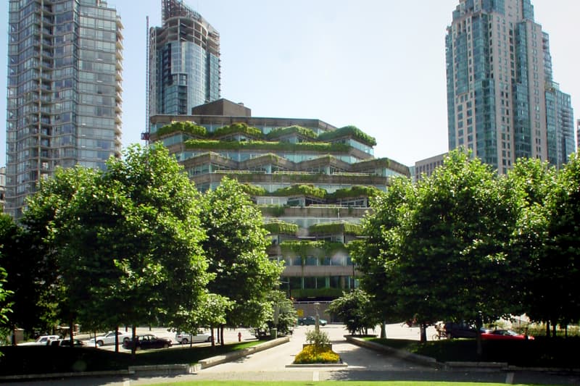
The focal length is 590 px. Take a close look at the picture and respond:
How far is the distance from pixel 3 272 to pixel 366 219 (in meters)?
26.9

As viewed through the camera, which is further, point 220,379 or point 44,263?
point 44,263

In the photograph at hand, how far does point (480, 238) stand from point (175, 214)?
16.8 meters

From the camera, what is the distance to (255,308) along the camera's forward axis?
3909cm

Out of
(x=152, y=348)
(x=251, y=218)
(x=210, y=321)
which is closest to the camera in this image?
(x=210, y=321)

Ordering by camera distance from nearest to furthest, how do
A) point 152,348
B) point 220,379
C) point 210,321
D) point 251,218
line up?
point 220,379 < point 210,321 < point 251,218 < point 152,348

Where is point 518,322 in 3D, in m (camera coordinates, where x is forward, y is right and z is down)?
(54.88, 21.38, 12.13)

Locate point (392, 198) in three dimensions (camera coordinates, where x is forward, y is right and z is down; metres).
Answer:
(43.59, 7.62, 0.43)

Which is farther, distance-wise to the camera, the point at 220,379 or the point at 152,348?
the point at 152,348

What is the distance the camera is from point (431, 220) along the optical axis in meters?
32.2

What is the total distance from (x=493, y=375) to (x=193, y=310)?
1581cm

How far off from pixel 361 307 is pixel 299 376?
19912 millimetres

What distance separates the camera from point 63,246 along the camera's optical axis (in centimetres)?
3366

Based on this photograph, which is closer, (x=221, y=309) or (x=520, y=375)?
(x=520, y=375)

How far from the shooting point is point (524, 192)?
33062mm

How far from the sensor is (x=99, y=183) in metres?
32.9

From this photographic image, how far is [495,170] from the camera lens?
34.1 meters

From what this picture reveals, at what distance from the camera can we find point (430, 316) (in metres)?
31.2

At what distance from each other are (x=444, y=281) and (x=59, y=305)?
23882 mm

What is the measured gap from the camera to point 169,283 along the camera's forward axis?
100 feet

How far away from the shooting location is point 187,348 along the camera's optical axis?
141ft

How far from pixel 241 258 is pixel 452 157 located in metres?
14.9

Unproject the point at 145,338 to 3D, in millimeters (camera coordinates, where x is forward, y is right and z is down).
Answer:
(51344, -12648, 12744)
